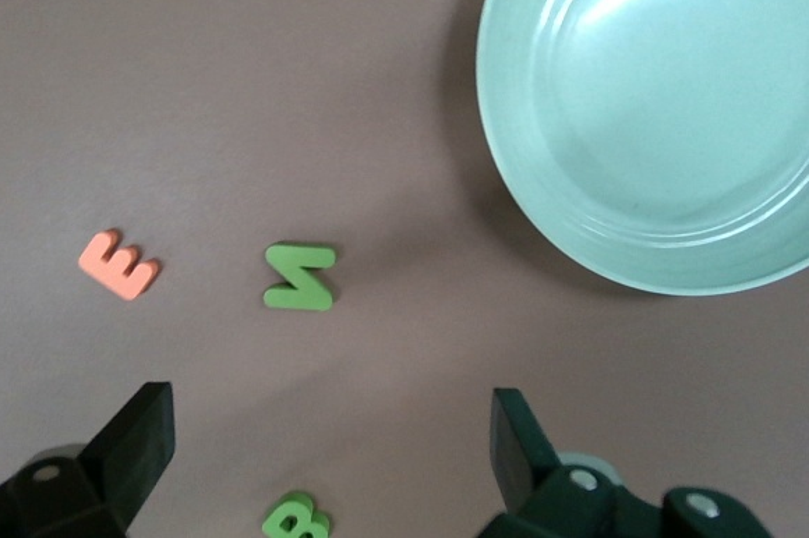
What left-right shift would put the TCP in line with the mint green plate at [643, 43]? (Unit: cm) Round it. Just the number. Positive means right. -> 14
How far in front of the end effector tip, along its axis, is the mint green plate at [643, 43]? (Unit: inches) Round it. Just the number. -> 4
